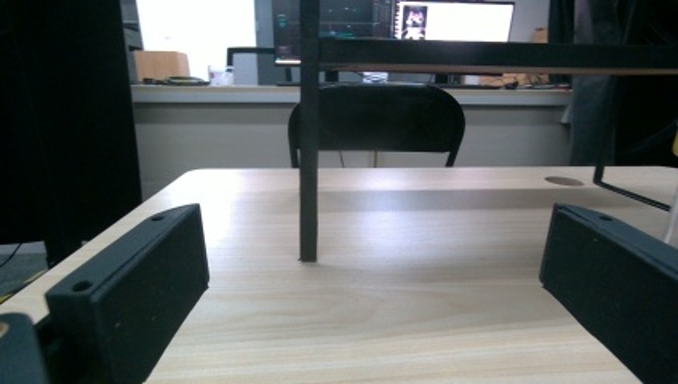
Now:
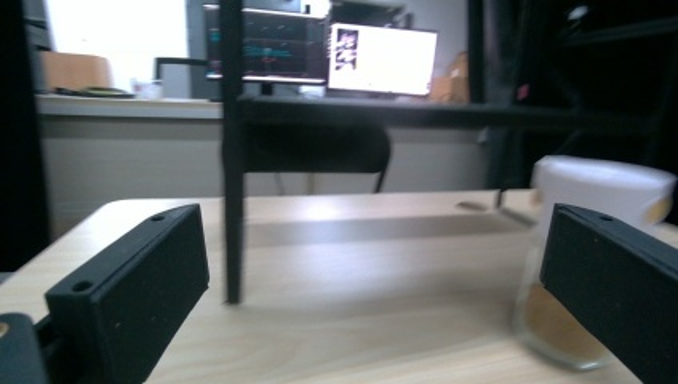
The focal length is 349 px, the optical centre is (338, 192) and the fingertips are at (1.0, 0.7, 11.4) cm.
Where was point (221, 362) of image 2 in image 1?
[299, 314]
